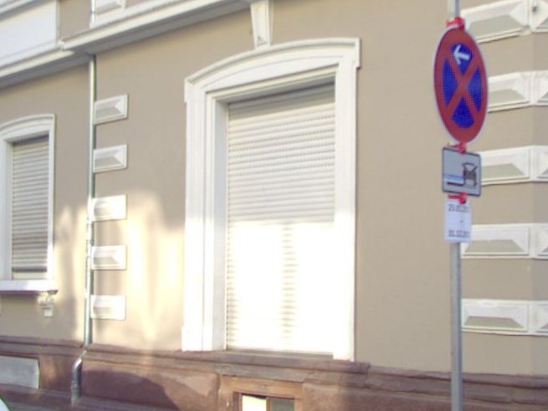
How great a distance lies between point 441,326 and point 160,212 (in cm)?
327

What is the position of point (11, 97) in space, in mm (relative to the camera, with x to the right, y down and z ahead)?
(-3412, -1360, 10663)

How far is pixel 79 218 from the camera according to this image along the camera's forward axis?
9.68m

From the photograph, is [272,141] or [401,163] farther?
[272,141]

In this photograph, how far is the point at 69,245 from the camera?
9717 millimetres

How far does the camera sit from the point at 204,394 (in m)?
7.84

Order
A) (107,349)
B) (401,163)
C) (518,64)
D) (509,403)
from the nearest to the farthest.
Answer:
(509,403)
(518,64)
(401,163)
(107,349)

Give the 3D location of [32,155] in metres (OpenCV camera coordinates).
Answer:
(-3.12, -0.63, 10.58)

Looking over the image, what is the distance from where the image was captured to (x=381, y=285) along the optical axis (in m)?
6.96

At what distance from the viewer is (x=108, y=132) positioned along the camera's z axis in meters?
9.17

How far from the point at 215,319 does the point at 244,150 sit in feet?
5.41

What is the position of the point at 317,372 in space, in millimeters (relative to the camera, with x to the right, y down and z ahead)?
(365, 1380, 7106)

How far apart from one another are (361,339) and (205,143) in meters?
2.53

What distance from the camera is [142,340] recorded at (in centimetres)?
853

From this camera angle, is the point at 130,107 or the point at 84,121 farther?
the point at 84,121

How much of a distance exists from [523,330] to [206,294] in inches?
123

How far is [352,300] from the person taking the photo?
23.2 feet

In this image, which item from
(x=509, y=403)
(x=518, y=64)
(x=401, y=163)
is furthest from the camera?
(x=401, y=163)

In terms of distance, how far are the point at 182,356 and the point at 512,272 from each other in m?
3.33

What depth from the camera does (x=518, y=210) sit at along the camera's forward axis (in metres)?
6.31

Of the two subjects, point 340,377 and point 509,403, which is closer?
point 509,403

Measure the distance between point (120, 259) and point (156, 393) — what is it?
4.78 ft

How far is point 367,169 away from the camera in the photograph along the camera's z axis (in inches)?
280
